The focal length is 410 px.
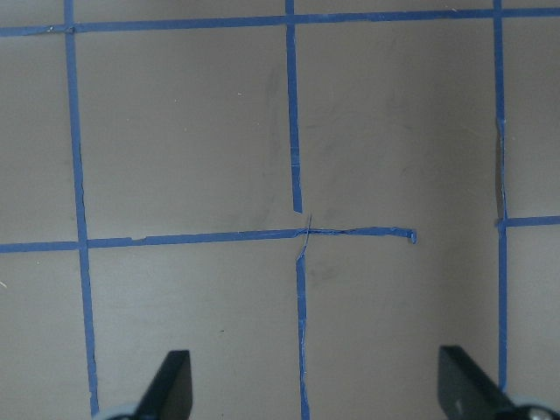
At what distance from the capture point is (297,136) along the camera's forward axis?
0.459 metres

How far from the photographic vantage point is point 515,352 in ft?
1.585

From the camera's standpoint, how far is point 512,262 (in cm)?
47.6

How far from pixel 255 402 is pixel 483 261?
0.314m

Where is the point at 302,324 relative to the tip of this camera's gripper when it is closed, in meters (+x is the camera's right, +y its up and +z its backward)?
(0.012, -0.073, -0.312)

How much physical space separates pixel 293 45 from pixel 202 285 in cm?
28.9

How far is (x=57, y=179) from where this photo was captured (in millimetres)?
454

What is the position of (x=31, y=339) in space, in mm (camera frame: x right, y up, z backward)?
(-287, -146, -464)

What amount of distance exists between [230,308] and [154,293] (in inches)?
3.49

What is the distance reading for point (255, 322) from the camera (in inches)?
18.55

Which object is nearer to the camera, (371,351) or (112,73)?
(112,73)

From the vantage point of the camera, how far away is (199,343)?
470 mm

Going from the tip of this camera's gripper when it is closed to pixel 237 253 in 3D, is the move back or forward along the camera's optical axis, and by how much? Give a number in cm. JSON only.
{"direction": "forward", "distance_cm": 30.5}

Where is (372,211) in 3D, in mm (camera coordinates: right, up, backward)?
(105, 0, -467)

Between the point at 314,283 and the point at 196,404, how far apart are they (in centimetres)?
19.9

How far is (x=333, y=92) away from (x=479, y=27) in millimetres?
181

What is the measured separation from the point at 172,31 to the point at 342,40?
0.617ft

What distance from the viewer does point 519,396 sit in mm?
487

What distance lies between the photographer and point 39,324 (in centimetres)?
46.3

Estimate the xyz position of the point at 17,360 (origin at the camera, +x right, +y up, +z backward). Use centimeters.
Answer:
(-30.3, -17.1, -46.5)

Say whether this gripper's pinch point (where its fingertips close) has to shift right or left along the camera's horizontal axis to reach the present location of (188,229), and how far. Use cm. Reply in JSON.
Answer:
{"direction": "left", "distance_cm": 11.8}

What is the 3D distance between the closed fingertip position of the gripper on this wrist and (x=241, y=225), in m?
0.311

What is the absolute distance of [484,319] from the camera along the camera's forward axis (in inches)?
18.87
